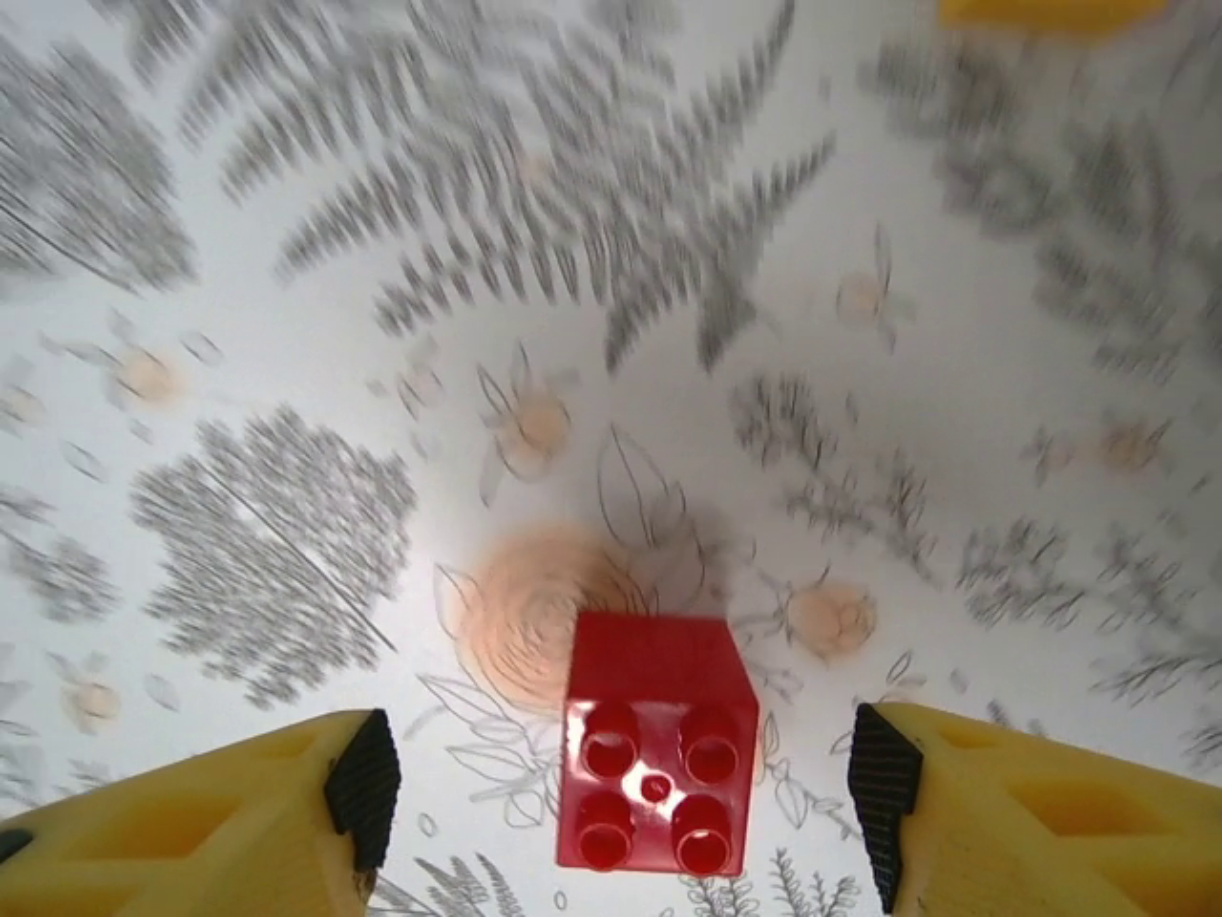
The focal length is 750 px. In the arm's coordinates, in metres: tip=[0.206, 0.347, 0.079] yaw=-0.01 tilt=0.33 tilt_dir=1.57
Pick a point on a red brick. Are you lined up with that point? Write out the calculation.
Red brick: at (655, 765)
Going straight down, the gripper lands at: (623, 632)
Offset right in the picture ≈ 0.005 m
Offset up in the picture ≈ -0.016 m
Picture right, in the arm's axes = (cos(yaw), sin(yaw)) = (cos(-0.01), sin(-0.01)) = (1.000, -0.010)
Picture up, in the arm's axes = (-sin(yaw), cos(yaw)) = (0.010, 1.000)
Move = offset right × picture right + offset up × picture up = 0.005 × (1.000, -0.010) + (-0.016) × (0.010, 1.000) = (0.005, -0.016) m
Goal = tip + move = (0.206, 0.347) + (0.005, -0.016) = (0.211, 0.331) m
Length of the move = √(0.005² + (-0.016)²) = 0.017 m
Lined up (within 0.02 m)? 0.017 < 0.02, so yes
